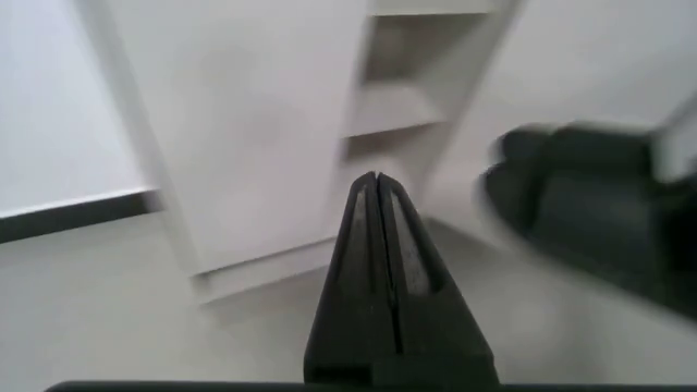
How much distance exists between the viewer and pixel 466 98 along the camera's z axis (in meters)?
0.536

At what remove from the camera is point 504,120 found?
0.538 meters

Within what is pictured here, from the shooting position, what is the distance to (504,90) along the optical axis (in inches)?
20.15
